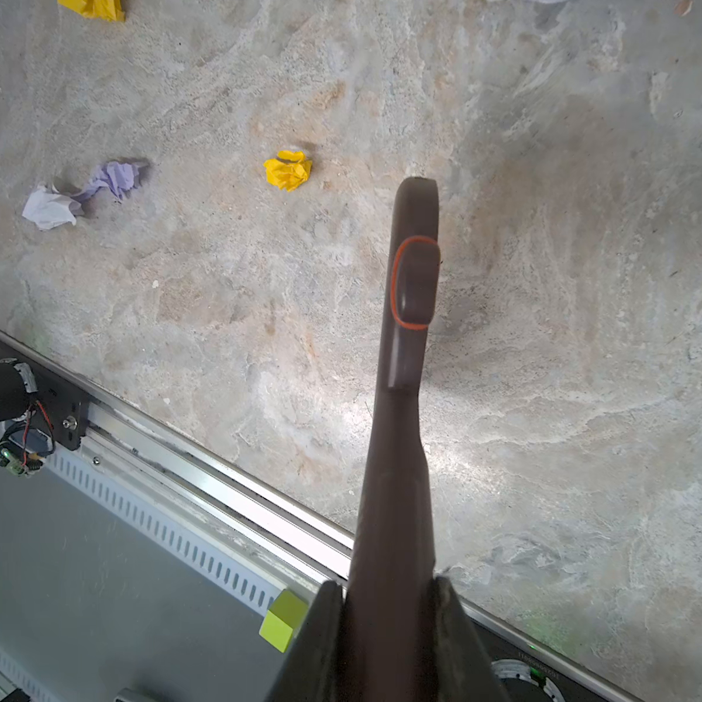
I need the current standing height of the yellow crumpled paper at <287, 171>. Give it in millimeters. 18 mm.
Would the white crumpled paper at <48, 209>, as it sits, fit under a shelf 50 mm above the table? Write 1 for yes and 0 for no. 1
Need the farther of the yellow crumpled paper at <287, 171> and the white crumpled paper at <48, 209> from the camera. The white crumpled paper.
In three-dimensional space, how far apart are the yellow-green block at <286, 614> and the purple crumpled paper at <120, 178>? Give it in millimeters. 406 mm.
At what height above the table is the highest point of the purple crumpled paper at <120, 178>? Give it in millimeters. 20 mm.
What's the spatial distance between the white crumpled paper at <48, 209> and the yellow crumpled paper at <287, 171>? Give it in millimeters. 268 mm.
